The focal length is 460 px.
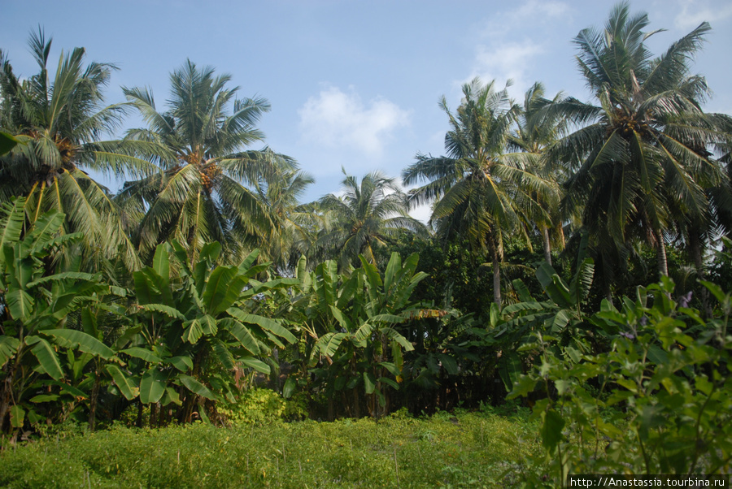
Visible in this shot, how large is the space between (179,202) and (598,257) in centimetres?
1452

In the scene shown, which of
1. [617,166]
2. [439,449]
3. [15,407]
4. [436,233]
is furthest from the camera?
[436,233]

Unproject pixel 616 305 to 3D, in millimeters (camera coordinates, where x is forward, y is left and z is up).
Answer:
(18031, -9833, -2414)

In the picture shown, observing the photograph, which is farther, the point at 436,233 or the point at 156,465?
the point at 436,233

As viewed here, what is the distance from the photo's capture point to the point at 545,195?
14.8m

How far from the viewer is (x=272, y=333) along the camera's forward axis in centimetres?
1155

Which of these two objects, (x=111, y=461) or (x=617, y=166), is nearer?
(x=111, y=461)

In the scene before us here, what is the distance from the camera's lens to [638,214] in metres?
13.3

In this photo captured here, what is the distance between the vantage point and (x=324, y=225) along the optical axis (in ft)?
88.8

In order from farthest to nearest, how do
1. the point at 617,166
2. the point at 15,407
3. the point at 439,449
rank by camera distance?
the point at 617,166 > the point at 15,407 > the point at 439,449

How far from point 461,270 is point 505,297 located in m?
1.87

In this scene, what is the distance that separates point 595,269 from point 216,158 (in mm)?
14273

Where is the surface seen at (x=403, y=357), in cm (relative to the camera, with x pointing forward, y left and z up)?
(1488, -123, -366)

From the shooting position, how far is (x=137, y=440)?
6379mm

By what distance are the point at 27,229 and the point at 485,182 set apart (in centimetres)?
1293

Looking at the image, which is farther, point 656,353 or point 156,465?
point 656,353

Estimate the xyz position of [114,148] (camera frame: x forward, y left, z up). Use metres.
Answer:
(12.66, 6.95, 2.66)

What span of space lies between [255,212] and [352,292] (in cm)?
443

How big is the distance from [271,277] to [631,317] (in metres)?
12.2

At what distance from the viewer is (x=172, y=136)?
15.3m

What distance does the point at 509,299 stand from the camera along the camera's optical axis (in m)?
16.4

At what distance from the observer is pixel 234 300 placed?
32.3 feet

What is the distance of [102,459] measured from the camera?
609cm
